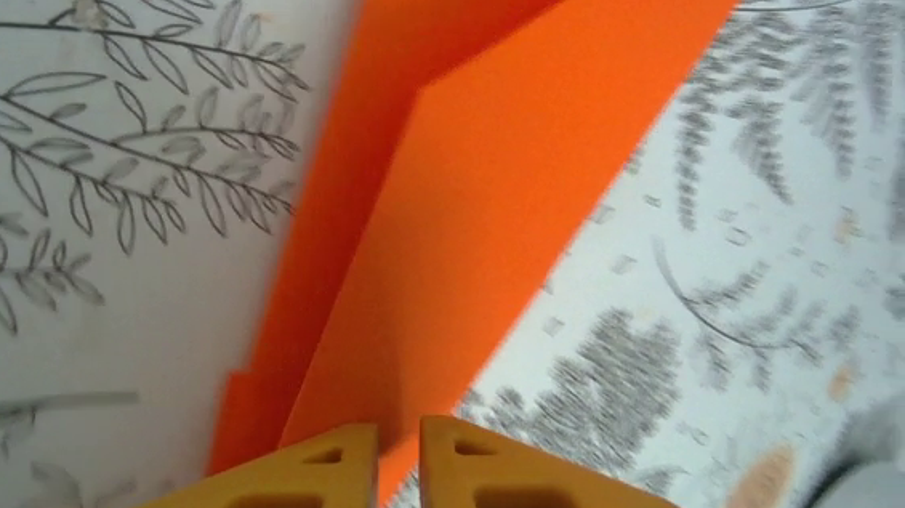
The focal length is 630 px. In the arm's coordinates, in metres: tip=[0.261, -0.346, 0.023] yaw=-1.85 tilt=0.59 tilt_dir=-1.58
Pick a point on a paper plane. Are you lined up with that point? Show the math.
Paper plane: pixel (521, 149)
Going straight down, the gripper lands at: (389, 441)
Error right in the picture: about 0.022 m
Error up in the picture: about 0.043 m
Picture right, in the arm's axes = (cos(yaw), sin(yaw)) = (cos(-1.85), sin(-1.85)) = (-0.276, -0.961)
Picture up, in the arm's axes = (-sin(yaw), cos(yaw)) = (0.961, -0.276)
Move = error right * picture right + error up * picture up = 0.022 * (-0.276, -0.961) + 0.043 * (0.961, -0.276) = (0.035, -0.033) m
New position = tip + move = (0.261, -0.346) + (0.035, -0.033) = (0.296, -0.379) m
Length of the move = sqrt(0.035^2 + (-0.033)^2) = 0.048 m
Lined up (within 0.02 m)? 0.048 >= 0.02, so no
